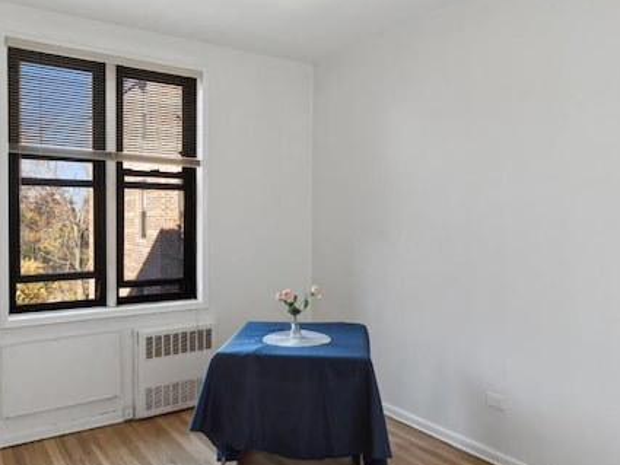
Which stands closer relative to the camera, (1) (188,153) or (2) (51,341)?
(2) (51,341)

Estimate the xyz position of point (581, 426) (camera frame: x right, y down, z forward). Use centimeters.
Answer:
(140, 100, 284)

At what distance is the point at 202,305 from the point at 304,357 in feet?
5.12

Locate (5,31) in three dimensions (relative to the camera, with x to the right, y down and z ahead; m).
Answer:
(-1.98, -1.31, 3.17)

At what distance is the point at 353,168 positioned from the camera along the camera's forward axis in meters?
4.21

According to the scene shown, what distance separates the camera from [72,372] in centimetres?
351

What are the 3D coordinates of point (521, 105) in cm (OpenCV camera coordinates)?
(122, -74, 303)

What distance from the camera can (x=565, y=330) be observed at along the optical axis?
2.88 metres

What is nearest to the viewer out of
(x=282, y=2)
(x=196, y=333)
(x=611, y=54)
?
(x=611, y=54)

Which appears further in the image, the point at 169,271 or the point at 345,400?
the point at 169,271

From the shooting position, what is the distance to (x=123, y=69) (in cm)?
375

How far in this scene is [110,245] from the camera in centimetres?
376

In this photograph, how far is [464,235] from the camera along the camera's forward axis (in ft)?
11.1

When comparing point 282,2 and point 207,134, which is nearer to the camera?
point 282,2

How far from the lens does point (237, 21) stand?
360cm

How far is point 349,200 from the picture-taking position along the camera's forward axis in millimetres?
4273

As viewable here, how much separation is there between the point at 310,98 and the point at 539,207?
238 centimetres

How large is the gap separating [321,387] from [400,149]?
73.4 inches

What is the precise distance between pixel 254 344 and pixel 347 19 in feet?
7.60

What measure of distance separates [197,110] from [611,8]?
2865 millimetres

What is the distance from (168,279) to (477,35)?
2.84 metres

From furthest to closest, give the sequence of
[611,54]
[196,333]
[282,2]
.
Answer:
[196,333] > [282,2] > [611,54]

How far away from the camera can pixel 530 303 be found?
304 centimetres
